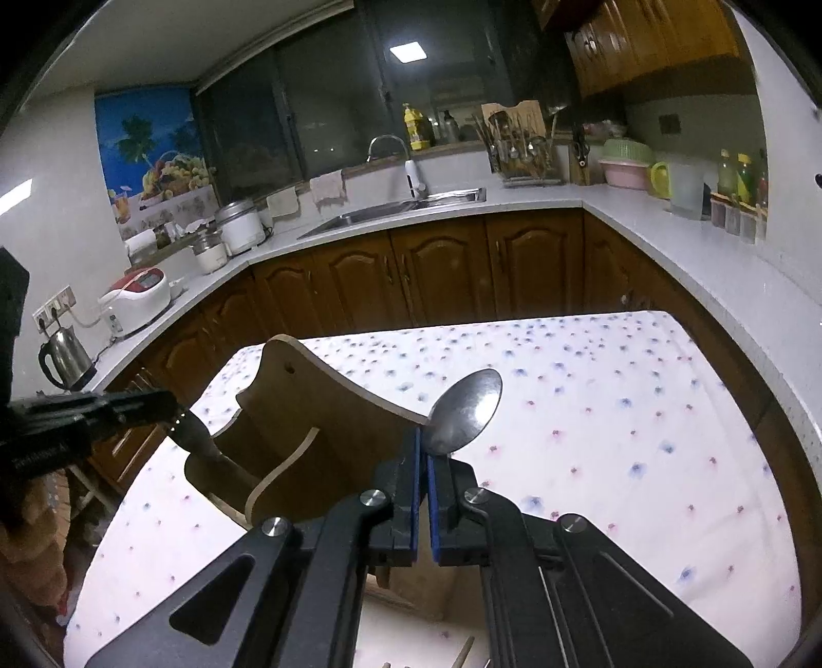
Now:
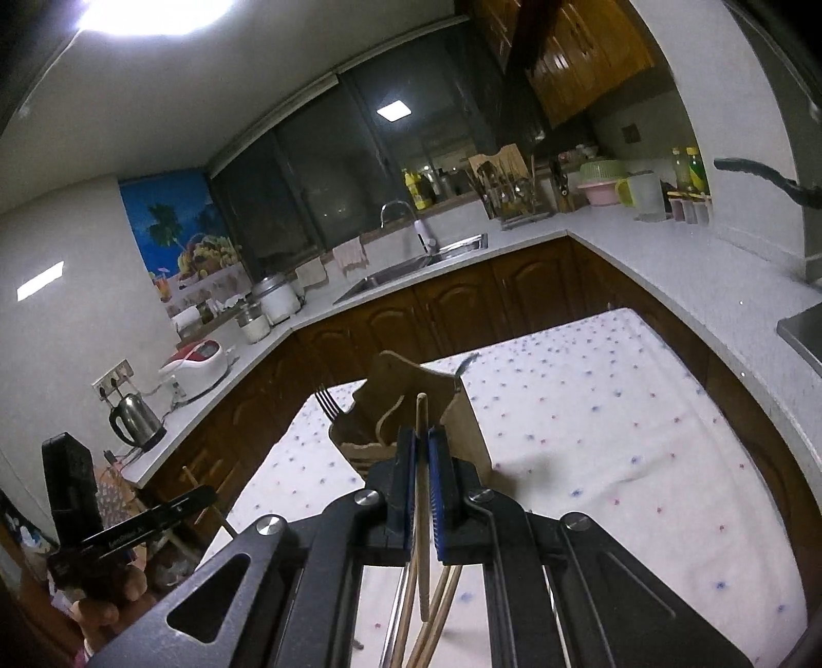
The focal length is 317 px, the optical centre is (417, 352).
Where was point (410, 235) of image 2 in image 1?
[399, 176]
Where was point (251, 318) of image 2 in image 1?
[208, 246]
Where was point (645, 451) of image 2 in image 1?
[697, 556]
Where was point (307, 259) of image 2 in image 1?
[283, 188]
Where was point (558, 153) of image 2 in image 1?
[582, 123]
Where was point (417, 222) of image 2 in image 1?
[409, 163]
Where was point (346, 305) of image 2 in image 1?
[312, 241]
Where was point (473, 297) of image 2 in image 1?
[458, 255]
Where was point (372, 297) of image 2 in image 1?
[342, 236]
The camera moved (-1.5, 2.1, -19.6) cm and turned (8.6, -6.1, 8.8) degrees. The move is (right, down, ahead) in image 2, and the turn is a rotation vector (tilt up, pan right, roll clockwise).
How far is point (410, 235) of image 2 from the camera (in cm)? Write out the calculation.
In image 1: (399, 176)
Lens distortion: too large to triangulate
Estimated depth ≈ 179.6 cm
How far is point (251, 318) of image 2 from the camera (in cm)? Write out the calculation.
In image 1: (208, 246)
Lens distortion: too large to triangulate
Estimated depth ≈ 163.3 cm
